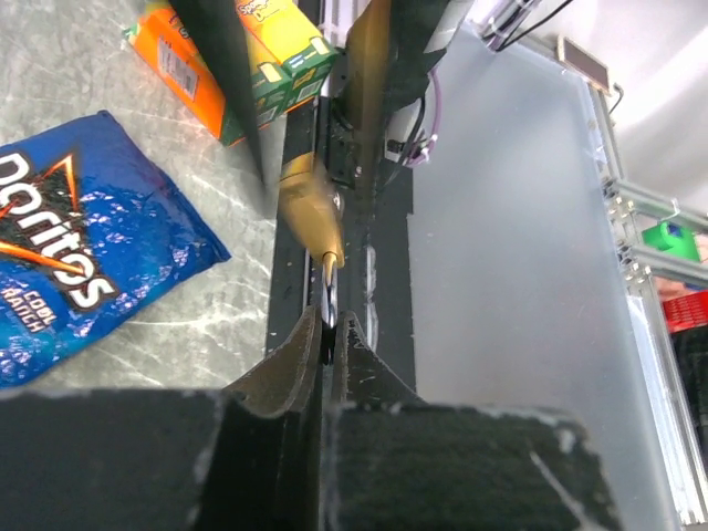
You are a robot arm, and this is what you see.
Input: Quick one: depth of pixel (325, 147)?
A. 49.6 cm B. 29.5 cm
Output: A.
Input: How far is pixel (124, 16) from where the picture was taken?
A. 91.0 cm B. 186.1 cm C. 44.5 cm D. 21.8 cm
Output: C.
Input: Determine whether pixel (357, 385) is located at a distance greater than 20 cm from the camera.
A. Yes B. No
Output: B.
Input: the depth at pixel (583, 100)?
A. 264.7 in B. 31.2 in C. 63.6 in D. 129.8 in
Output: B.
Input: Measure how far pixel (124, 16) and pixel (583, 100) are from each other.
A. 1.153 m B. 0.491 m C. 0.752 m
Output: C.
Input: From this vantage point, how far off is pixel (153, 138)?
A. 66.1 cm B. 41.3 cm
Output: B.
